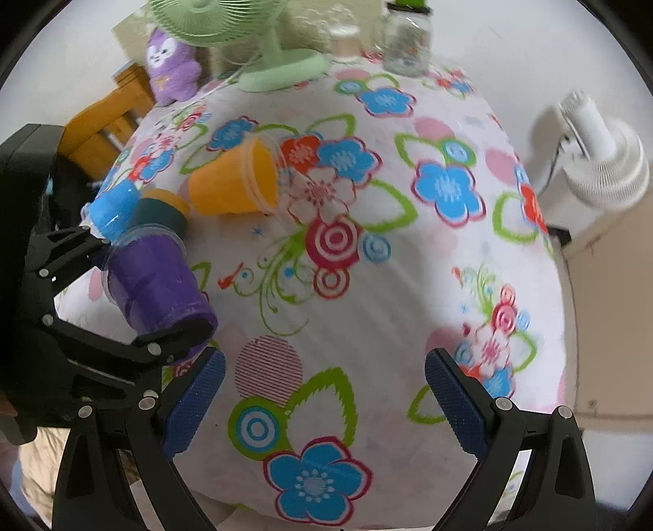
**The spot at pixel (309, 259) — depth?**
Approximately 8.5 in.

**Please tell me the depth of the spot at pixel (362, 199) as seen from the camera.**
It's about 9.1 in away.

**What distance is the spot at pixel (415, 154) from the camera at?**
Approximately 9.6 in.

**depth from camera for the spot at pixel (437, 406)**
The camera is 6.5 in from the spot at pixel (437, 406).

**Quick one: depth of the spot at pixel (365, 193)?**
Maybe 9.1 in.

